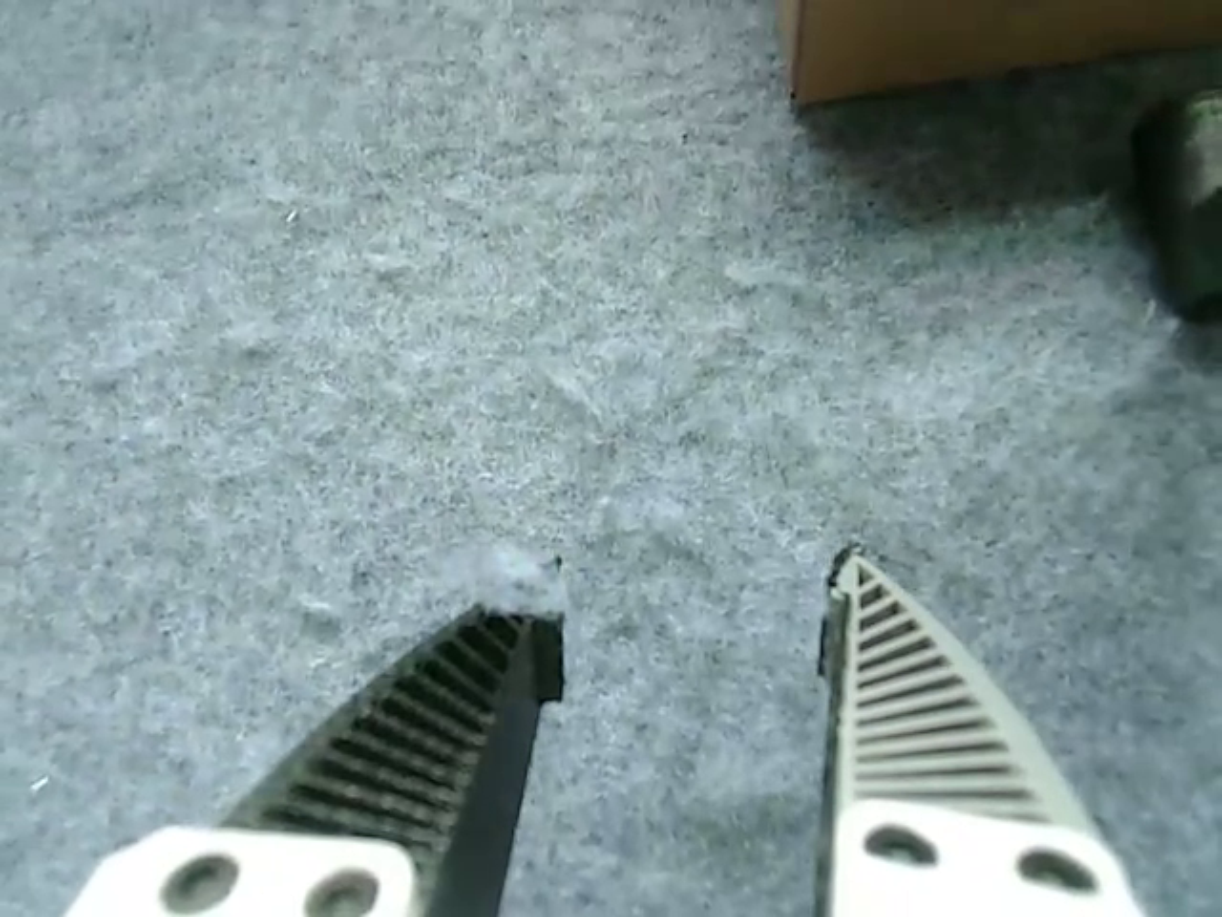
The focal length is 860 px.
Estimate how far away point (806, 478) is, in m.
0.152
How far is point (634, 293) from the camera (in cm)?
16.6
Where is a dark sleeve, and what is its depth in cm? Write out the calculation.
Position in the image: (1188, 191)
Opposite edges: (1176, 98), (1176, 308)
Span in the image = 308 - 98 = 210 px
True span ≈ 3.6 cm
Depth = focal length × true span / span in the image = 860 × 3.6 / 210 = 14.7 cm
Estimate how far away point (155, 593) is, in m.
0.170
